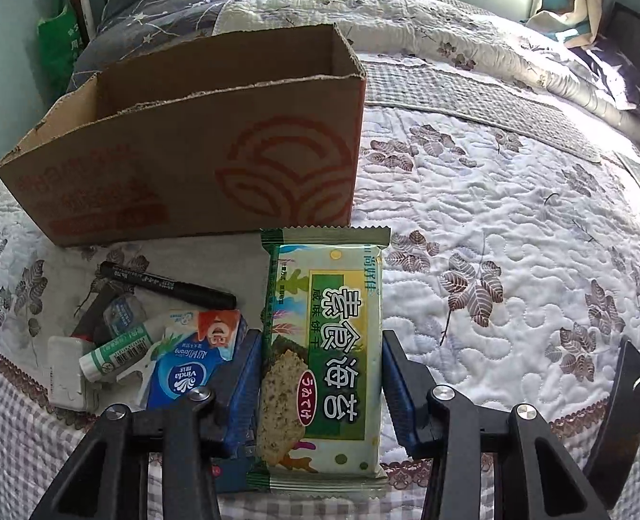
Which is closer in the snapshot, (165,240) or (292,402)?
(292,402)

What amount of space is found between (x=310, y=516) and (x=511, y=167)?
15.65 inches

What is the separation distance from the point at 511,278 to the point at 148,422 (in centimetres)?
25.8

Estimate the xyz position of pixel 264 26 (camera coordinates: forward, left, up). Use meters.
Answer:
(0.490, 0.121, 0.517)

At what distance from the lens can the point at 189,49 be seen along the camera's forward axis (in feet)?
0.855

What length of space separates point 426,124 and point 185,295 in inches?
13.47

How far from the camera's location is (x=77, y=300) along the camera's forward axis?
195 mm

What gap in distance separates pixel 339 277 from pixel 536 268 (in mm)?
213

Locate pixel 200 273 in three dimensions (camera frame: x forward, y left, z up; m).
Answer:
(0.213, 0.092, -0.010)

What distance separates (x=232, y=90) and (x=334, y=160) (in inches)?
3.02

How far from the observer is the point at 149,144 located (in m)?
0.151

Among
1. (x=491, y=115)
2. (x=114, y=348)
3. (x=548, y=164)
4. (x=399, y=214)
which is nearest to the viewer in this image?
(x=114, y=348)

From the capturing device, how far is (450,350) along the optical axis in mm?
179

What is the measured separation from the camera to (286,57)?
28.8 cm

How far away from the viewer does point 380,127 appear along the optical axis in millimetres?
328

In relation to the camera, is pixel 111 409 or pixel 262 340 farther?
pixel 262 340

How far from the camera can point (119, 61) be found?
0.500 meters

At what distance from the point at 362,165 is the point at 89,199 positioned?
0.258 meters

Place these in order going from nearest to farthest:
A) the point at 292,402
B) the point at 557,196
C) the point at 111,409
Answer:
the point at 111,409
the point at 292,402
the point at 557,196

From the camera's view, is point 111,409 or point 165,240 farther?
point 165,240

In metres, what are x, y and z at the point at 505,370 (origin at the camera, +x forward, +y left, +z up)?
(0.168, -0.133, -0.078)

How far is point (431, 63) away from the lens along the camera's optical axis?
0.492 meters

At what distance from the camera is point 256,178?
18.6cm
